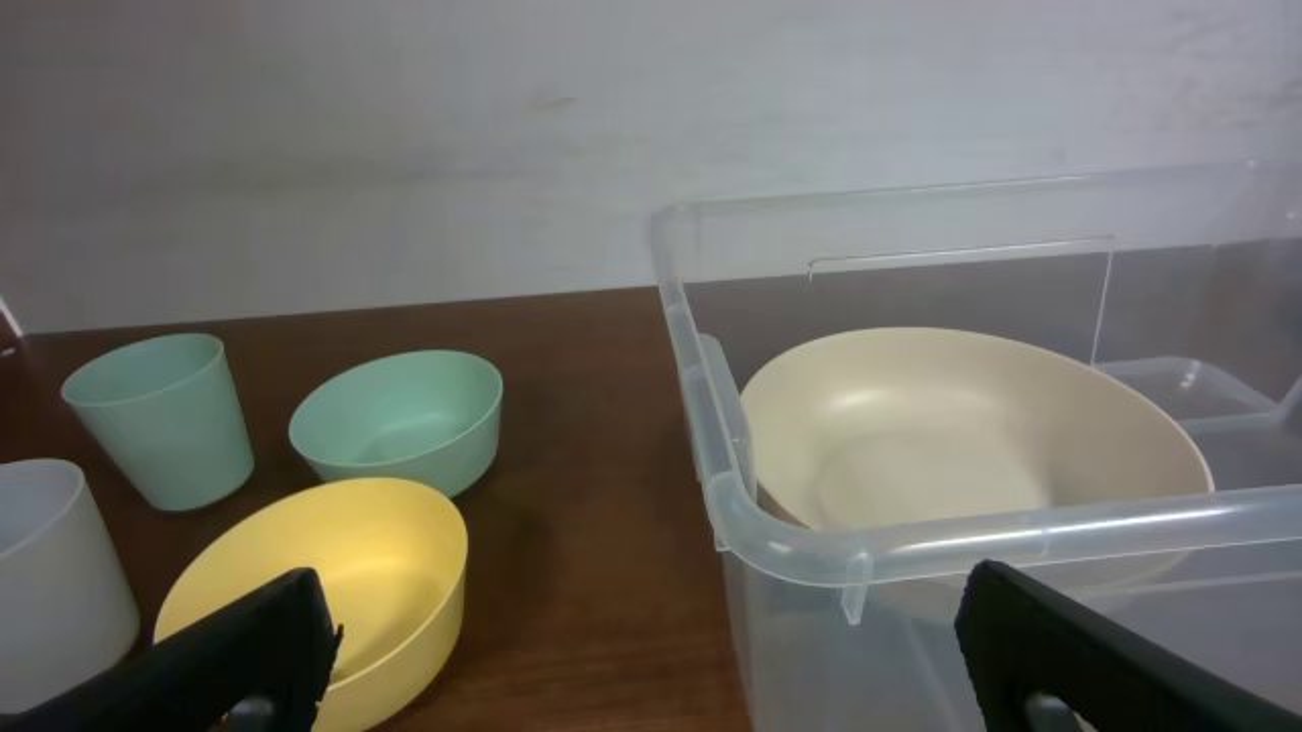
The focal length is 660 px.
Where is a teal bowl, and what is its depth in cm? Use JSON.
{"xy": [399, 419], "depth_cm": 42.4}
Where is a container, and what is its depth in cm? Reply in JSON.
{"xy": [1128, 267], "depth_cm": 41.0}
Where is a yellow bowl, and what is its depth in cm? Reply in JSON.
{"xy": [373, 529], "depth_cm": 31.7}
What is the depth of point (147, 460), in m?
0.353
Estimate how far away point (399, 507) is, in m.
0.310
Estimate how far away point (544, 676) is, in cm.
27.3
